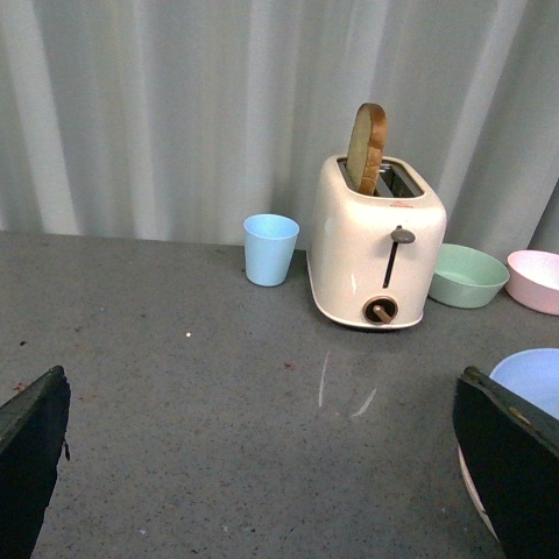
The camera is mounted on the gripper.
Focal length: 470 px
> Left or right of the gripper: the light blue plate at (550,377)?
right
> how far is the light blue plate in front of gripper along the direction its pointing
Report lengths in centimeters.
25.1 centimetres
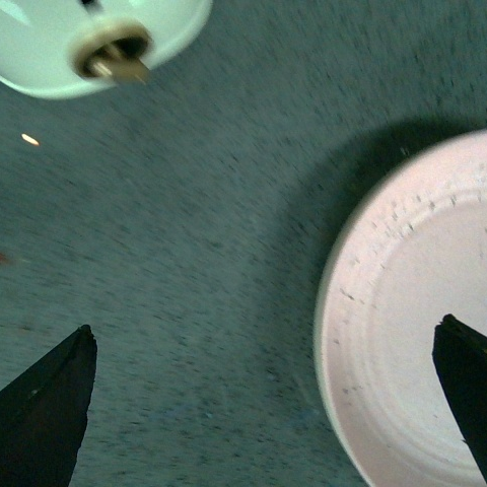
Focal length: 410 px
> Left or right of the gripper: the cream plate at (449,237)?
right
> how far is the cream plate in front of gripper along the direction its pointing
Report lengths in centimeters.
14.2 centimetres
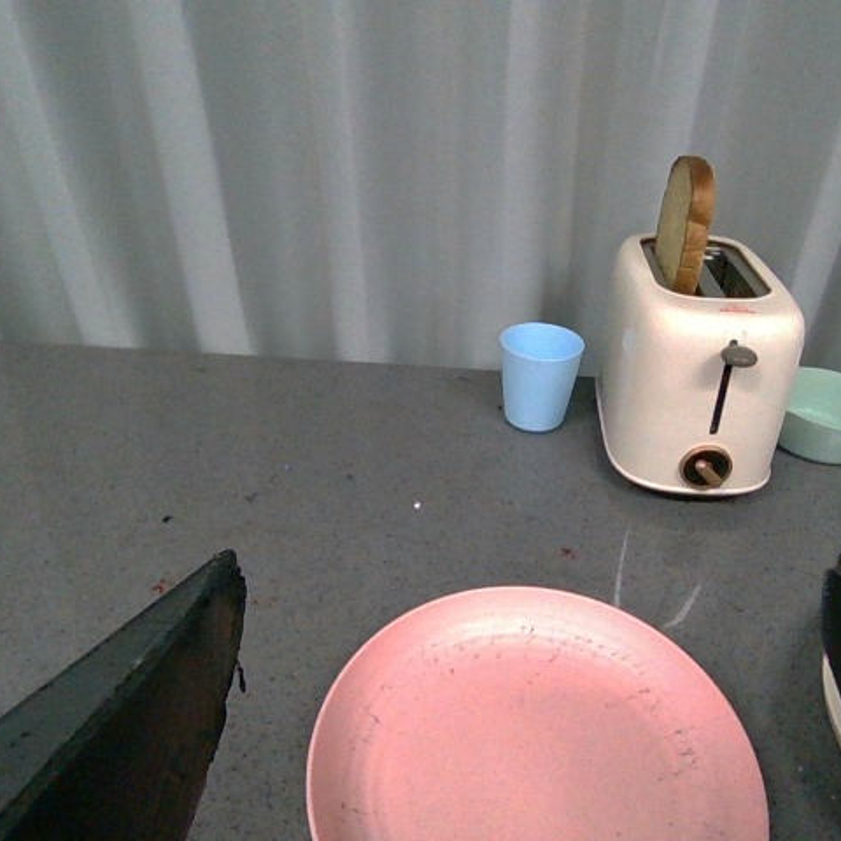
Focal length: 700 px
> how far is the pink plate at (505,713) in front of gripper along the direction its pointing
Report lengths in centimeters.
18.8 centimetres
